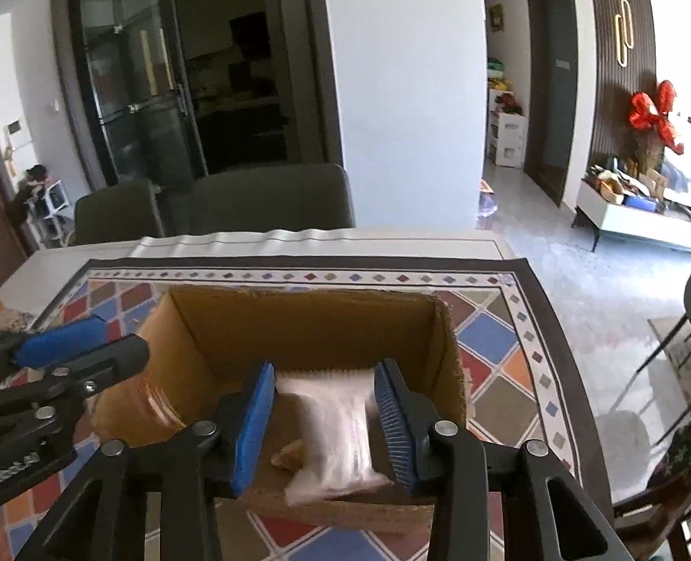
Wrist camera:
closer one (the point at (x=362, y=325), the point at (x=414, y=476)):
The point at (x=414, y=476).
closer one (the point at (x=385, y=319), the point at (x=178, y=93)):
The point at (x=385, y=319).
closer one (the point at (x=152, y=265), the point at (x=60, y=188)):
The point at (x=152, y=265).
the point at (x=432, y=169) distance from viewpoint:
125.8 centimeters.
